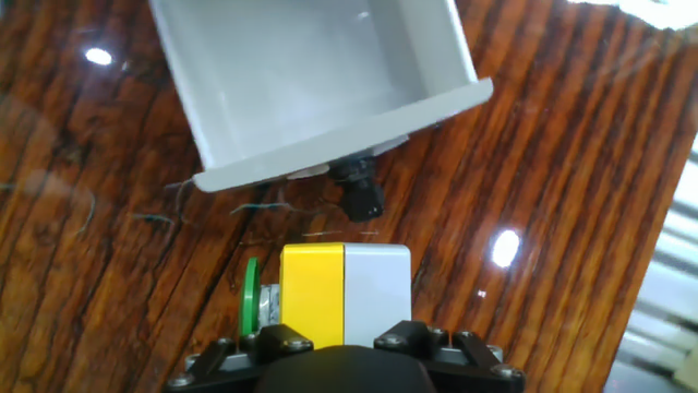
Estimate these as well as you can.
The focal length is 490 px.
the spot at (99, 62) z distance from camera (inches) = 13.6
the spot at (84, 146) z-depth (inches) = 13.6
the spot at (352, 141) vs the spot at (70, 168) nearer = spot at (352, 141)
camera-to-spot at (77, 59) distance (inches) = 13.5
